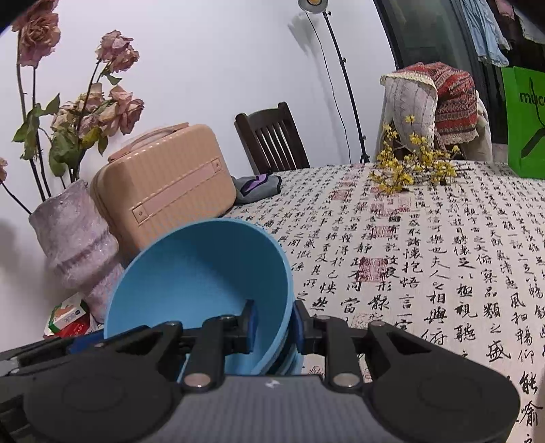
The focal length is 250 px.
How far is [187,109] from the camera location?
0.721 meters

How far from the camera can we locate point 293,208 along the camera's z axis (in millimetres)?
559

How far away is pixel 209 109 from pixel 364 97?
1259 millimetres

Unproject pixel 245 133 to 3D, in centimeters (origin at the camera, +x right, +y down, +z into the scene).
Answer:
(-10.8, -43.9, 92.3)

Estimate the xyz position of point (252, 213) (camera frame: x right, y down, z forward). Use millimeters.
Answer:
(-51, -78, 608)

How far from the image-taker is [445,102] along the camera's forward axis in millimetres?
770

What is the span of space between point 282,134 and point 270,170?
10.37 inches

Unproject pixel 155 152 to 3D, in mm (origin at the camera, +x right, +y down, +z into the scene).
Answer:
(-243, -193, 456)

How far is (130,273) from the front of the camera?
183mm

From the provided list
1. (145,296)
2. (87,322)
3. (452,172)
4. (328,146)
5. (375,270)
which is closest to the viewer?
(145,296)

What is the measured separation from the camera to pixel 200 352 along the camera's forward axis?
7.0 centimetres

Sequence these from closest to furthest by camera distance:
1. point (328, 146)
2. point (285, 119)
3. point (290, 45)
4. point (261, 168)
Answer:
point (261, 168)
point (285, 119)
point (290, 45)
point (328, 146)

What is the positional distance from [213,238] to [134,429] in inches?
6.93

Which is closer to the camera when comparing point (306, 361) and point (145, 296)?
point (145, 296)

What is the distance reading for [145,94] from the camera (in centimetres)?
58.6

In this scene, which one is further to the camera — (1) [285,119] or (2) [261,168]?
(1) [285,119]

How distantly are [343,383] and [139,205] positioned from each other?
491mm

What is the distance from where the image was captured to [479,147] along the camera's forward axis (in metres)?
0.834

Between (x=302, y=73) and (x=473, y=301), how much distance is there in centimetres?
171.6

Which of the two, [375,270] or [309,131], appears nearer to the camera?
[375,270]

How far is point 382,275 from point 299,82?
1.527 m

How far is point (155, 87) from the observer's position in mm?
606

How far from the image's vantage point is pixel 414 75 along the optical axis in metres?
0.794
